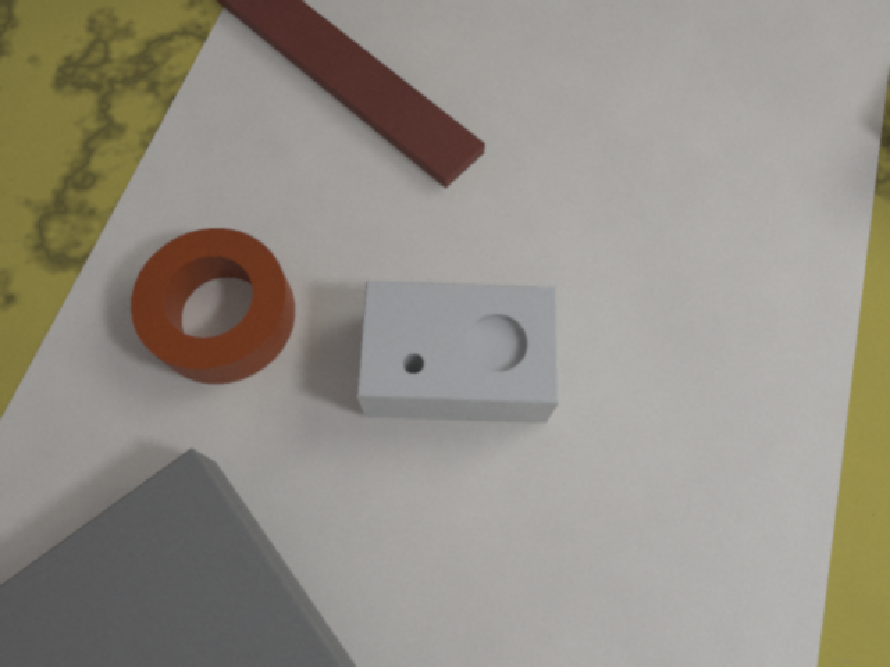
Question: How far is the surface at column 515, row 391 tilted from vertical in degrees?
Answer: 90

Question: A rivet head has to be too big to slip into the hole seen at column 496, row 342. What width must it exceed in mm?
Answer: 21

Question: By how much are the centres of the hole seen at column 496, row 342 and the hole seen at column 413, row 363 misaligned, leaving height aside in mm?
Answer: 29

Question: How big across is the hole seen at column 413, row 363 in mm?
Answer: 7

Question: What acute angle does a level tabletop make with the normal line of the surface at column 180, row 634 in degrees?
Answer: 90

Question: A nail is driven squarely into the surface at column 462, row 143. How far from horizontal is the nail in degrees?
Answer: 90

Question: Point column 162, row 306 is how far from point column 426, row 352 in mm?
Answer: 98

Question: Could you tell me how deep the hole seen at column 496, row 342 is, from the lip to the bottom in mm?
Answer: 4

